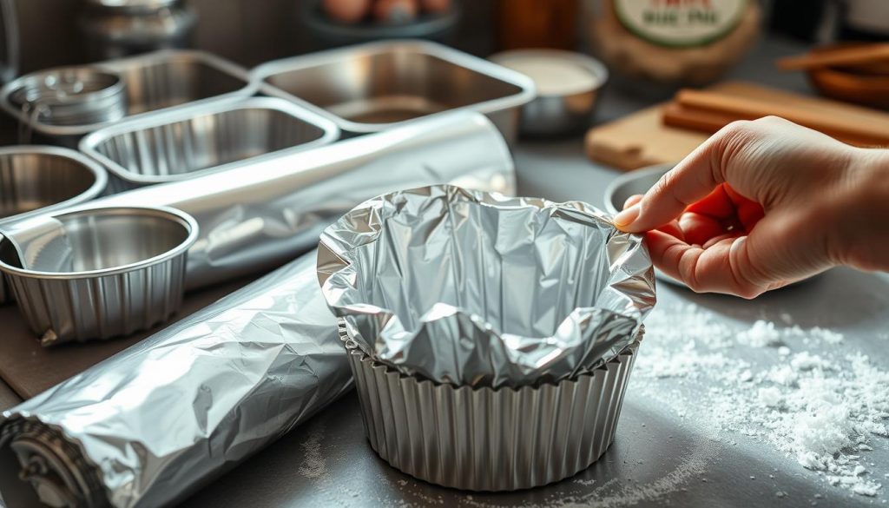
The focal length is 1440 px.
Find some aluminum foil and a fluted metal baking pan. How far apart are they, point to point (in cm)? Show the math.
Aluminum foil: pixel (484, 286), depth ≈ 64.8 cm
Fluted metal baking pan: pixel (489, 424), depth ≈ 55.1 cm
Offset across the image ≈ 5.0 cm
Depth offset = 64.8 − 55.1 = 9.7 cm
Distance = √(offset across the image² + depth offset²) = √(5.0² + 9.7²) = 10.9 cm
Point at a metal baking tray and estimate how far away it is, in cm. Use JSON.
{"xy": [396, 85], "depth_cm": 91.0}
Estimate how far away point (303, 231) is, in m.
0.691
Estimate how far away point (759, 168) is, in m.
0.577
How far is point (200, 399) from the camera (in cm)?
55.8
